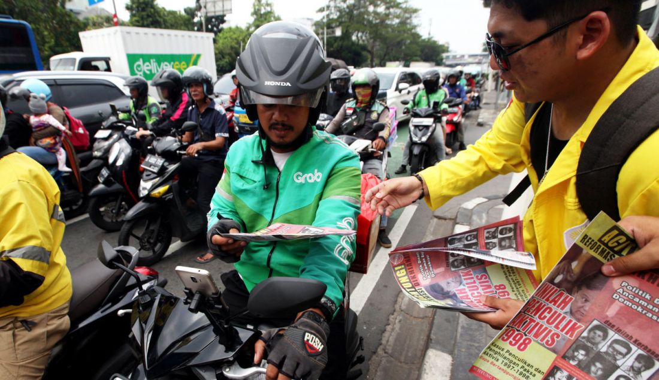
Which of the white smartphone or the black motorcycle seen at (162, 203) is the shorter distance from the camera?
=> white smartphone
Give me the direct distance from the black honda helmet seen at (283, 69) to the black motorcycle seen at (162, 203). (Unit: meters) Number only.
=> 2.11
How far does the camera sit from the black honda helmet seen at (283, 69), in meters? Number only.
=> 1.16
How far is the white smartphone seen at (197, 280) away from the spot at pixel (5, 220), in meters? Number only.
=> 0.62
